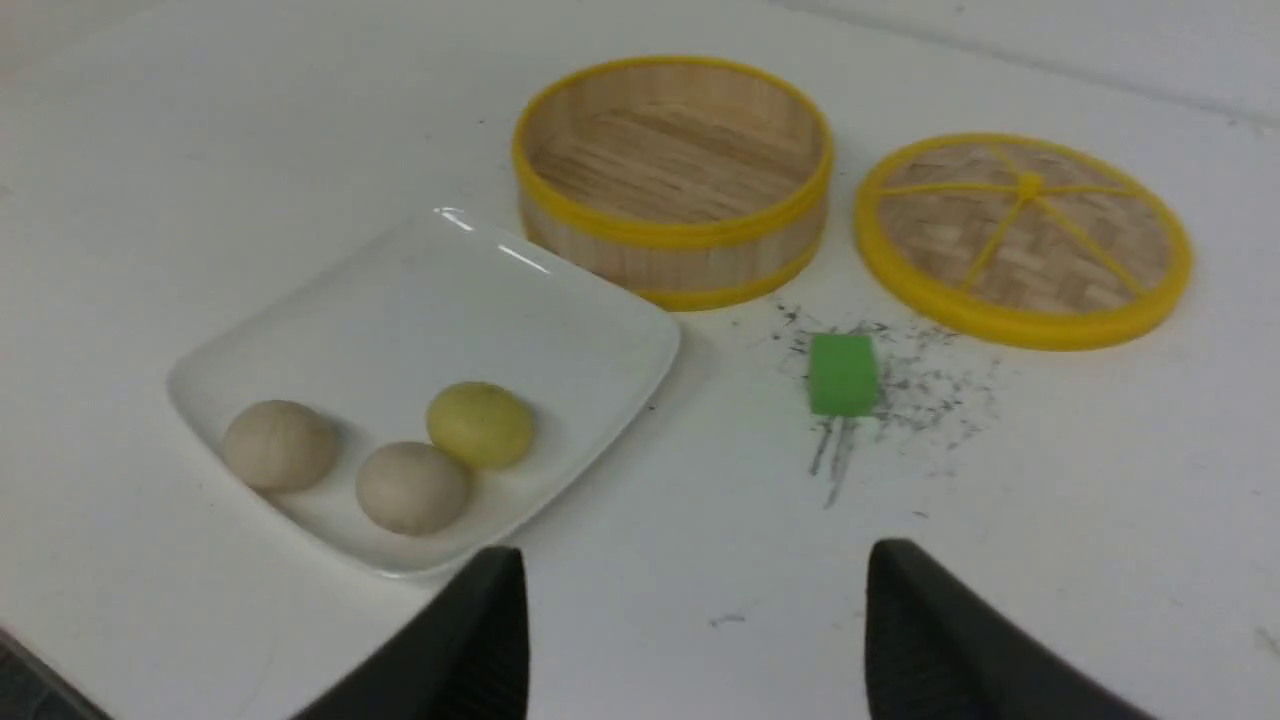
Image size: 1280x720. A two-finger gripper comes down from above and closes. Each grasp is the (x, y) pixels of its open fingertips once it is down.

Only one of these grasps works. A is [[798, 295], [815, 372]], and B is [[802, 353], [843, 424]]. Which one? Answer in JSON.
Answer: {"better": "B", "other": "finger_hits_object"}

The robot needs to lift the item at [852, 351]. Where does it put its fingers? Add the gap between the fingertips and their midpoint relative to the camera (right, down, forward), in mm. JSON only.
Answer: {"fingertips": [[789, 384], [887, 386]], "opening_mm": 56, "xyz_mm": [104, 5, 526]}

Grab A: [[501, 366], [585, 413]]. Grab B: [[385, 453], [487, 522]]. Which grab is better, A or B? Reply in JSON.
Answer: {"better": "B", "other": "misses"}

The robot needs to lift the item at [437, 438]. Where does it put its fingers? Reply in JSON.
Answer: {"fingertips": [[415, 434], [500, 490]]}

